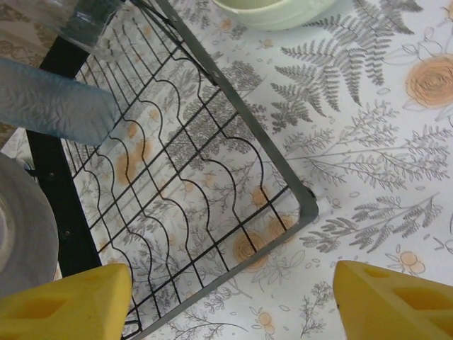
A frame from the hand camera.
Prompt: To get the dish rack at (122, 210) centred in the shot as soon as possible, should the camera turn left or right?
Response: Left.

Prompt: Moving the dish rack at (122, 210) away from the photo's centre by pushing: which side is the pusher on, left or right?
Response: Right.

